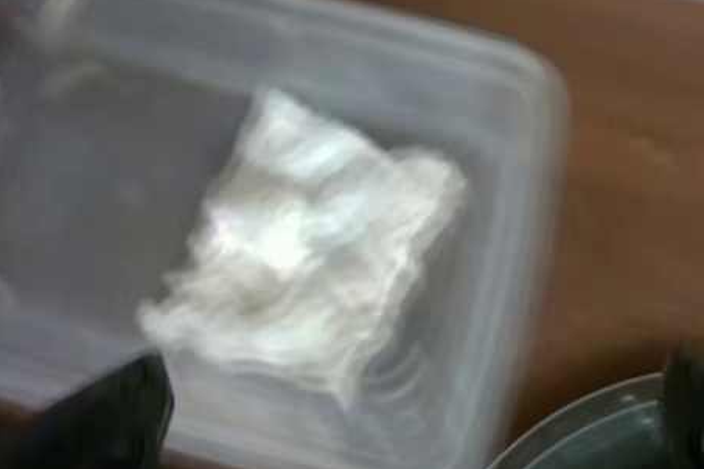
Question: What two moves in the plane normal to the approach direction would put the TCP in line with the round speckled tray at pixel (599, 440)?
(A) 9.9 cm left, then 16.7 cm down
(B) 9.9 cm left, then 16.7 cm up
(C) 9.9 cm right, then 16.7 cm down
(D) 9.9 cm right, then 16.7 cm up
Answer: (C)

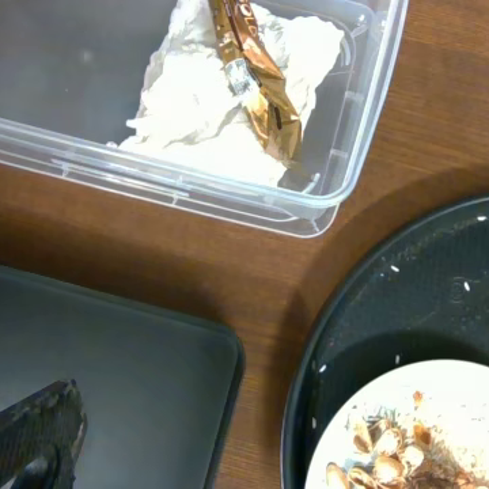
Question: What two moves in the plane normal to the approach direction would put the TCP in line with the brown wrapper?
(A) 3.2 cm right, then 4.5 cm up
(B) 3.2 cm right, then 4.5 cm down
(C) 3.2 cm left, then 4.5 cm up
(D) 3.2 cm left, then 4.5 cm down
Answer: (C)

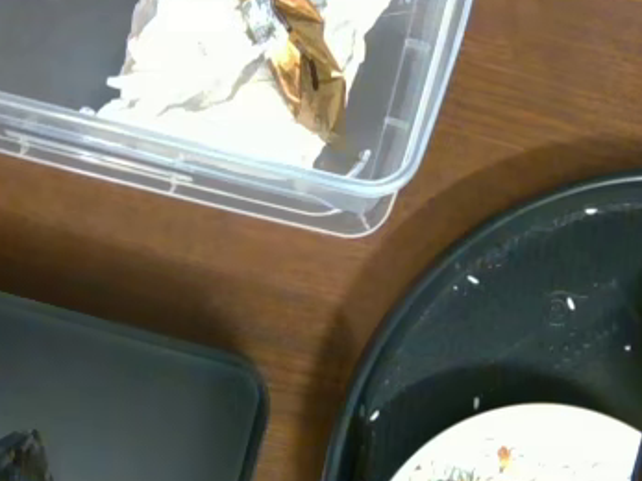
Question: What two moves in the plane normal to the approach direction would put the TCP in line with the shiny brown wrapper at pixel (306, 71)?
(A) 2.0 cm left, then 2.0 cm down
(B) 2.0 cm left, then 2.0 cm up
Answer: (B)

